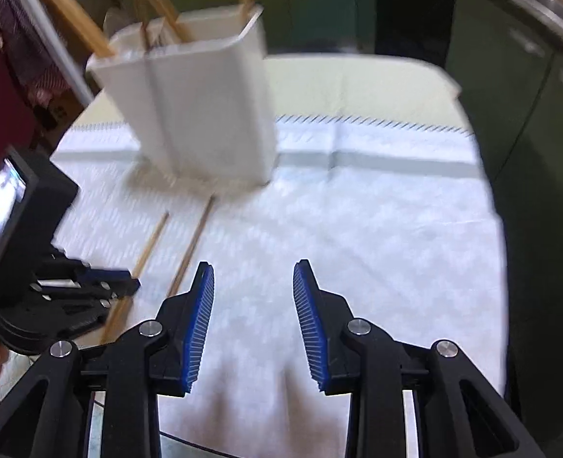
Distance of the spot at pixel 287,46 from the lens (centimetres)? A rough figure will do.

It's about 157 centimetres away.

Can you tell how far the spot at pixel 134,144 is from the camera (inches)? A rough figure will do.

It's roughly 14 inches from the lens.

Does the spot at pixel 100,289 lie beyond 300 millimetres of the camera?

No

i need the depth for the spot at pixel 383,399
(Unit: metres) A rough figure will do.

That's 0.06 metres.

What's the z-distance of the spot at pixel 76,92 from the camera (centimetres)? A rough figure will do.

83 centimetres.

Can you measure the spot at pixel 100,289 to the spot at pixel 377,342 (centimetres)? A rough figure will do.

It comes to 21 centimetres.

